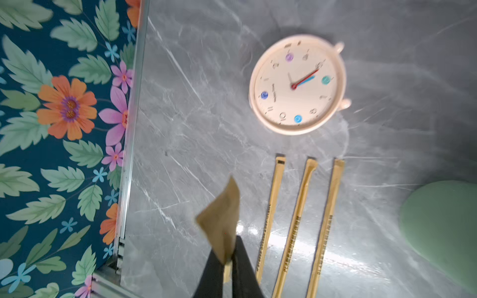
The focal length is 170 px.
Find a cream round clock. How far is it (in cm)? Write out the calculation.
Pixel: (298, 73)
Endpoints: (292, 36), (304, 133)
Size in the image = sqrt((304 - 292)**2 + (133 - 36)**2) = 98 px
Real size ~ 12.8 cm
Distance = focal length * real size / size in the image = 170 * 12.8 / 98 = 22.2 cm
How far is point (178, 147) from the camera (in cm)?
32.2
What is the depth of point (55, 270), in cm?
32.2
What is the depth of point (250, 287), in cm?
6.1
